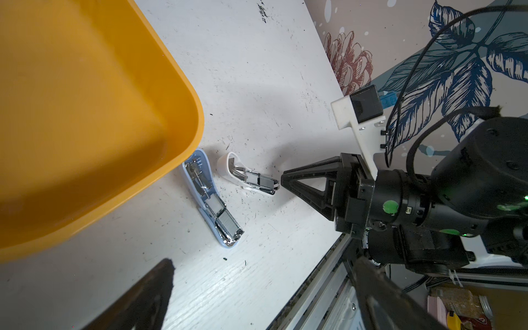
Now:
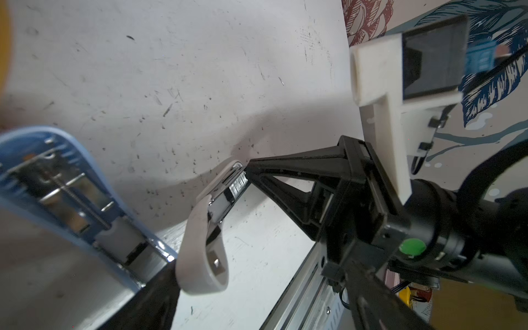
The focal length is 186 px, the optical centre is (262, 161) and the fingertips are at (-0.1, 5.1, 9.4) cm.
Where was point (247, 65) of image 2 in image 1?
[267, 119]
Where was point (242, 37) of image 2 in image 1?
[262, 104]
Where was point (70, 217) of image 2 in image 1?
[198, 189]
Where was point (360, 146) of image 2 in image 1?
[352, 157]
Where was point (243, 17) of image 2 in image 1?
[262, 93]
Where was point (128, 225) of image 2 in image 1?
[217, 198]
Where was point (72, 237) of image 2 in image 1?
[200, 199]
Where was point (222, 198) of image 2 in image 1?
[258, 191]
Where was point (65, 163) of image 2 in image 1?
[197, 165]
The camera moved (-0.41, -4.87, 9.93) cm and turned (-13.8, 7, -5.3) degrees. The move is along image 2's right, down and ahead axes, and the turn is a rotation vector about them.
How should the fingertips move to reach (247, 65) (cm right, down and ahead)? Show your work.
Match in image 1: (267, 119)
Lens distortion: small
With the camera's turn undone = (267, 119) rotated by (13.8, -7, 5.3) degrees = (250, 68)
Disparity in x = 250 - 247 = 3 px, too small to triangulate
Depth: about 19.9 cm
Right of the camera: about -1.6 cm
Down from the camera: about -9.5 cm
Offset = (right, down, depth) - fingertips = (-1.6, -9.5, 19.9) - (-0.1, 5.1, 9.4) = (-1.5, -14.6, 10.5) cm
Between the fingers? no
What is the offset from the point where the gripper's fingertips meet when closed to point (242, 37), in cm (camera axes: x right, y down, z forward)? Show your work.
Match in image 1: (262, 104)
Lens distortion: small, but non-square pixels can throw off triangulation
Depth: about 19.6 cm
Right of the camera: about -2.1 cm
Down from the camera: about -12.2 cm
Offset = (right, down, depth) - fingertips = (-2.1, -12.2, 19.6) - (-0.1, 5.1, 9.4) = (-2.0, -17.3, 10.2) cm
Between the fingers? no
